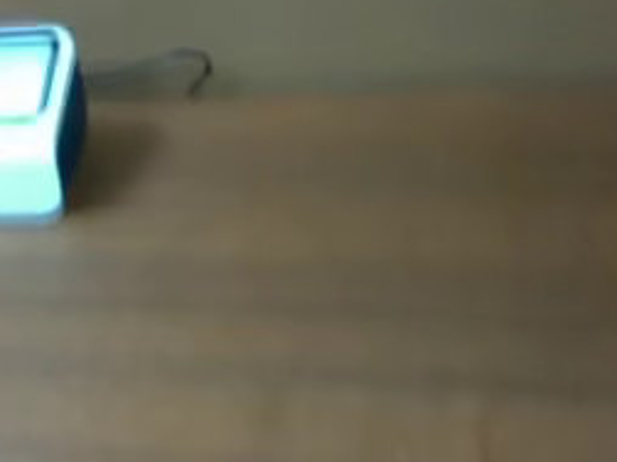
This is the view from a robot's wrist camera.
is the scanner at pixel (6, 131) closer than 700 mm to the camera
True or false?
True

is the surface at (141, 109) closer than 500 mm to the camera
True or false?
False

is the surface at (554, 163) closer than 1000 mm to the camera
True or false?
True

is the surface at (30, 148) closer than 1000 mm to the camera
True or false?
True

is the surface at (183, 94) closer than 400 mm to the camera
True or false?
False

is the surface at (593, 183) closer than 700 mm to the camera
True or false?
True

